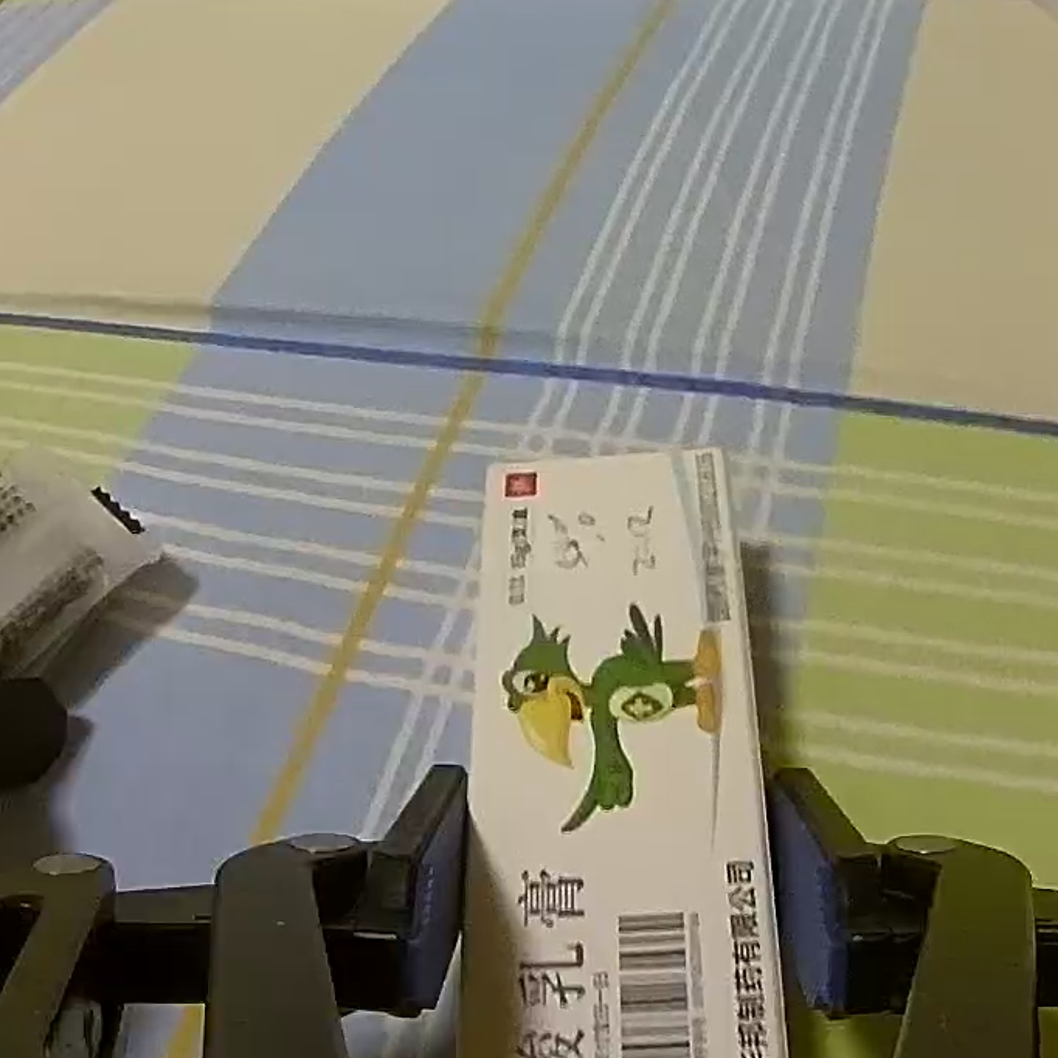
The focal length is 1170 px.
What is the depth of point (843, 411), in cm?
22.3
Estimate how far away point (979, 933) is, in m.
0.082
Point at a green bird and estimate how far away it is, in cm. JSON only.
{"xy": [633, 686], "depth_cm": 14.5}
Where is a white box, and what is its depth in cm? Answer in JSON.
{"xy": [616, 987], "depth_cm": 12.1}
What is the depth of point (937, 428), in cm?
21.8
